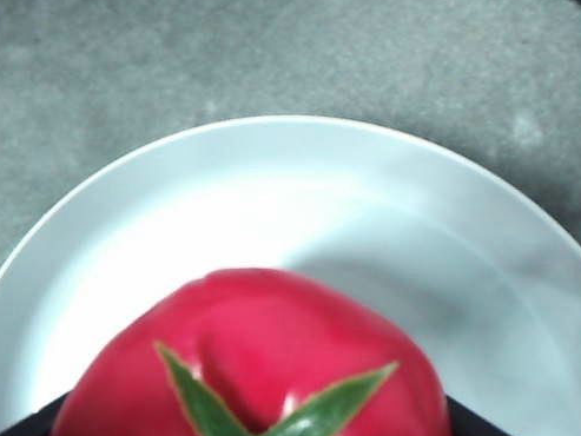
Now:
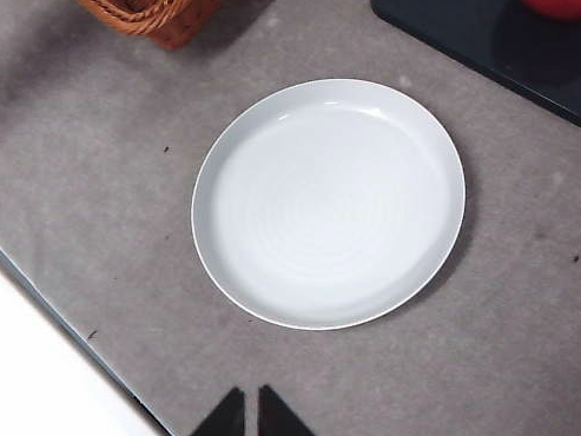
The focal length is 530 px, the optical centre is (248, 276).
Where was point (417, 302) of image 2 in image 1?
out of view
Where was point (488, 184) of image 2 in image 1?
out of view
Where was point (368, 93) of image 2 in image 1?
[426, 170]
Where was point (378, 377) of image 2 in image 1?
out of view
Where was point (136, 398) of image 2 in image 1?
out of view
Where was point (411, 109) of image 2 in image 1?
[551, 248]
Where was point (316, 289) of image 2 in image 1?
out of view
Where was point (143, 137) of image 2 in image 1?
out of view
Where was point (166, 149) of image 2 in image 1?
out of view
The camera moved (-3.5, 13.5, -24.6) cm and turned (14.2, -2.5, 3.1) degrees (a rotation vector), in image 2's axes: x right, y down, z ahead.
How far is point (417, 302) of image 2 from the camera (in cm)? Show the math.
In image 1: out of view, so can't triangulate
Depth by eye ≈ 34.2 cm
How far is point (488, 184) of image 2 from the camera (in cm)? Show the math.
In image 1: out of view, so can't triangulate
Depth by eye ≈ 35.2 cm
